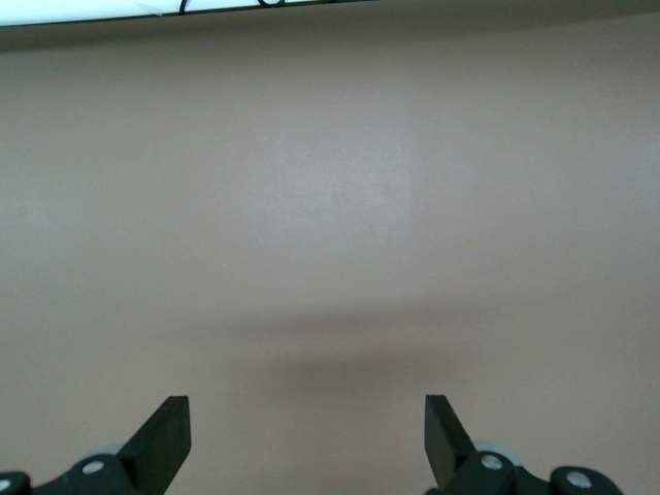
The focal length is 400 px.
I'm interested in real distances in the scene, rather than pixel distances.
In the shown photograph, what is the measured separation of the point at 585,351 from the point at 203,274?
21.69 inches

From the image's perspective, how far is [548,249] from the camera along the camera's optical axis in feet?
1.815

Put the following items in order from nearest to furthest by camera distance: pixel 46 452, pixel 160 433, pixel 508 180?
pixel 160 433 < pixel 508 180 < pixel 46 452

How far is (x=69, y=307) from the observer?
58.0cm

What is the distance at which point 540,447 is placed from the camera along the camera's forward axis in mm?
565

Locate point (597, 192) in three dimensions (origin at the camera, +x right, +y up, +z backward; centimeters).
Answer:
(36.5, 8.2, -54.7)

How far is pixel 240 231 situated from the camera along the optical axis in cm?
56.7

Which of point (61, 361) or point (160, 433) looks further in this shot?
point (61, 361)

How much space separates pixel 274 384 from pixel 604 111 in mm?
596

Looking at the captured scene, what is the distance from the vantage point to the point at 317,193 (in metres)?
0.561

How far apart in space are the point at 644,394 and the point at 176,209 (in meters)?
0.710

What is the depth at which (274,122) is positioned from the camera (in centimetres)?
55.8

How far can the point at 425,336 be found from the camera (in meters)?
0.565

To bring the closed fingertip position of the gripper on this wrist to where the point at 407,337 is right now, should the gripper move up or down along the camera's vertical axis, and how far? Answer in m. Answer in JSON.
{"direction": "down", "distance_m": 0.059}

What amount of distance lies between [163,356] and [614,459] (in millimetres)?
661

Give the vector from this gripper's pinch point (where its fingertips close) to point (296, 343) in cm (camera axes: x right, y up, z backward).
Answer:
(-4.2, -6.9, -40.7)

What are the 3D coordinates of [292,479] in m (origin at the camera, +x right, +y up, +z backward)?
(-0.060, -0.332, -0.580)

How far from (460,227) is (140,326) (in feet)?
1.571

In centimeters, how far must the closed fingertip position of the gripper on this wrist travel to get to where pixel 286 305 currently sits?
40.9

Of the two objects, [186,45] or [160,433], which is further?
[186,45]

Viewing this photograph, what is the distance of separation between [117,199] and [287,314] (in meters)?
0.295

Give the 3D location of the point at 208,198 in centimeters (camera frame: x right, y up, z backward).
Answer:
(-17.6, 7.6, -56.6)

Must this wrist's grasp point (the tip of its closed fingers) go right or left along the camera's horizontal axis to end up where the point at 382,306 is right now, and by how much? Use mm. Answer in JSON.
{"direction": "right", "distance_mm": 79}

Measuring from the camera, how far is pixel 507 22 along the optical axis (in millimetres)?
540

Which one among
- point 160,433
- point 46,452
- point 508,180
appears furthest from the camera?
point 46,452

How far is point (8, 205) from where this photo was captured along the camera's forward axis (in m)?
0.576
